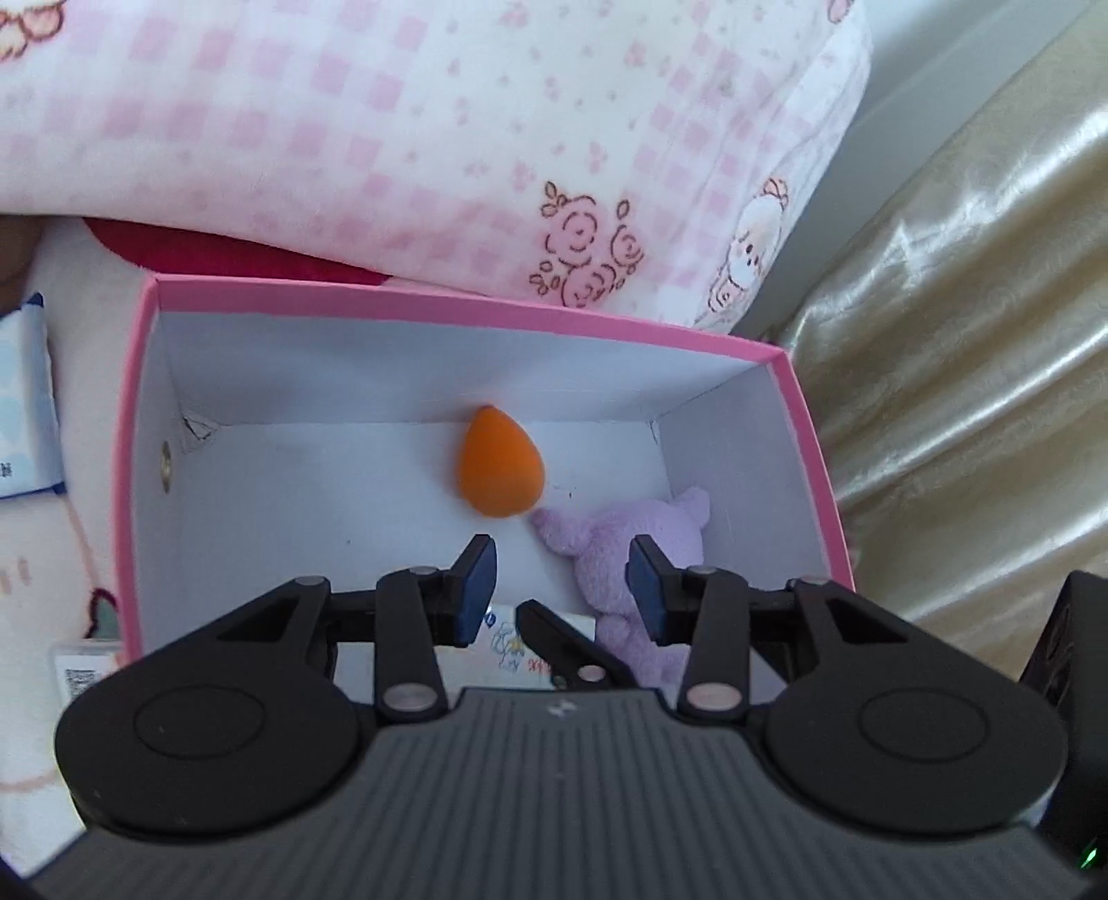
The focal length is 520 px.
(1) The gold satin cloth is how far from the camera? [cm] Leave out the unit.
Solution: 45.9
(2) how far is it the tissue pack at (512, 655) to the pink checked quilt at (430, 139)
[cm] Leave out the unit.
Solution: 23.4
(3) Tell me the width of the orange teardrop sponge in the real world. [cm] Leave out the unit.
Solution: 4.7
(4) Of the pink checked quilt and the pink box, which one is farther from the camera?
Solution: pink checked quilt
